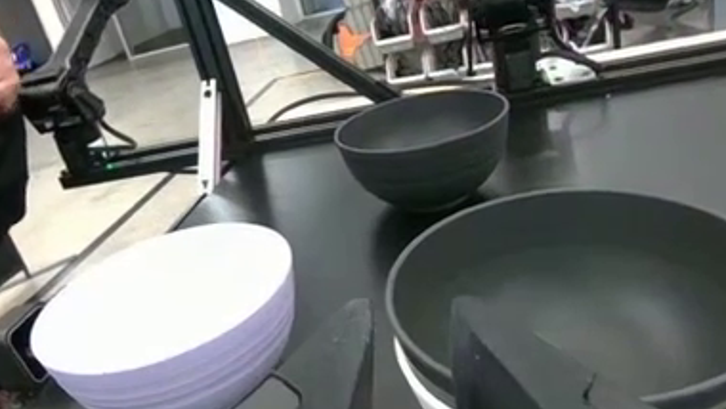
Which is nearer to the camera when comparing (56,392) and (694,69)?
(56,392)

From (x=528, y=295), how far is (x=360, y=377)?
0.872 ft

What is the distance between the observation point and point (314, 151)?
663mm

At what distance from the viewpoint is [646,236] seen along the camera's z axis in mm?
298

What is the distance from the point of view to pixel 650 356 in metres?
0.294

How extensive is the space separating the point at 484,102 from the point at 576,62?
212 millimetres

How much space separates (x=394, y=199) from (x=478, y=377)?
40.6 centimetres

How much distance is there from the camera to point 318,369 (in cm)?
7.4

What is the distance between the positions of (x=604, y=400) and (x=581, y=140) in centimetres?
51.2

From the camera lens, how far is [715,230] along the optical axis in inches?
10.52

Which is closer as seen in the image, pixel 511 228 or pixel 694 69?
pixel 511 228

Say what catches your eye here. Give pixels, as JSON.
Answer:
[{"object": "white bowl", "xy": [428, 398]}]

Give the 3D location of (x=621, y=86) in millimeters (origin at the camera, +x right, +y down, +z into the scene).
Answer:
(269, -122, 644)

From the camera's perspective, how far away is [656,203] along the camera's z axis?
0.950 feet

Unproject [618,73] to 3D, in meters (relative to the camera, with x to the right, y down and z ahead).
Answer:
(0.267, -0.137, 0.650)

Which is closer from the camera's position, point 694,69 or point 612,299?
point 612,299

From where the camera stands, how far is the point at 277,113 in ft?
2.717

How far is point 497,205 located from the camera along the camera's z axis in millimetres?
319
